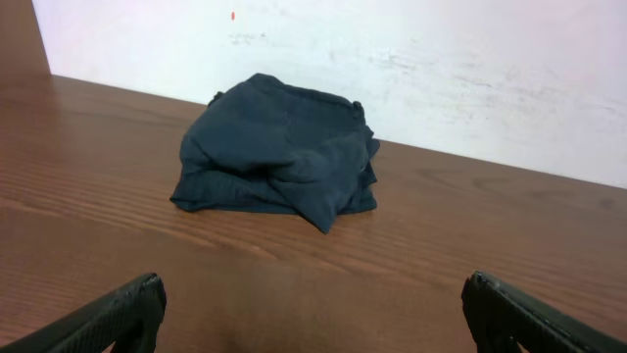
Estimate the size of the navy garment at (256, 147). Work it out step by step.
Real size: about 22.2 cm
Endpoints: (184, 136), (369, 165)
Apparent size = sqrt((369 - 184)^2 + (165 - 136)^2) = 187 px
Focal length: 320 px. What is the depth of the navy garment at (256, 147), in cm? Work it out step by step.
Distance from the camera = focal length * real size / apparent size = 320 * 22.2 / 187 = 38.0 cm
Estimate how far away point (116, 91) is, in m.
0.58
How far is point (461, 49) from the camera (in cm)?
52.2
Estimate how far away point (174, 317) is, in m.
0.25
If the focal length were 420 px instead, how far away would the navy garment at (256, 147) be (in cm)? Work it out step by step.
Distance from the camera = focal length * real size / apparent size = 420 * 22.2 / 187 = 49.9 cm
